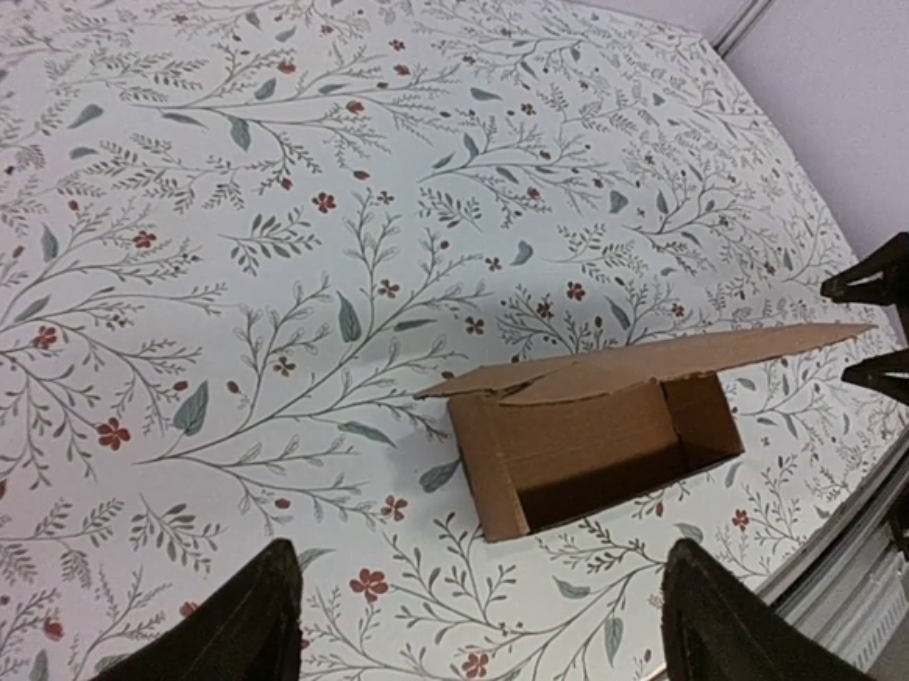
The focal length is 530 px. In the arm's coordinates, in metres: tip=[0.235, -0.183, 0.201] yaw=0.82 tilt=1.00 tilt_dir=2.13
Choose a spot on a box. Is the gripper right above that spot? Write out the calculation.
Box: at (568, 438)
Going straight down, the gripper lands at: (342, 569)
Offset right in the picture ≈ 0.141 m
Offset up in the picture ≈ 0.089 m
Picture right, in the arm's axes = (cos(yaw), sin(yaw)) = (cos(0.82), sin(0.82)) = (0.682, 0.731)
Picture up, in the arm's axes = (-sin(yaw), cos(yaw)) = (-0.731, 0.682)
Move = offset right × picture right + offset up × picture up = 0.141 × (0.682, 0.731) + 0.089 × (-0.731, 0.682) = (0.031, 0.164) m
Goal = tip + move = (0.235, -0.183) + (0.031, 0.164) = (0.266, -0.019) m
Length of the move = √(0.031² + 0.164²) = 0.167 m
Lined up (within 0.02 m)? 0.167 ≥ 0.02, so no
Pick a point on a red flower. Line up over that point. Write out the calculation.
Red flower: at (370, 583)
Going straight down, the gripper lands at: (342, 569)
Offset right in the picture ≈ 0.015 m
Offset up in the picture ≈ -0.006 m
Picture right, in the arm's axes = (cos(yaw), sin(yaw)) = (cos(0.82), sin(0.82)) = (0.682, 0.731)
Picture up, in the arm's axes = (-sin(yaw), cos(yaw)) = (-0.731, 0.682)
Move = offset right × picture right + offset up × picture up = 0.015 × (0.682, 0.731) + (-0.006) × (-0.731, 0.682) = (0.015, 0.007) m
Goal = tip + move = (0.235, -0.183) + (0.015, 0.007) = (0.250, -0.176) m
Length of the move = √(0.015² + 0.007²) = 0.017 m
Lined up before moving (within 0.02 m)? 0.017 < 0.02, so yes
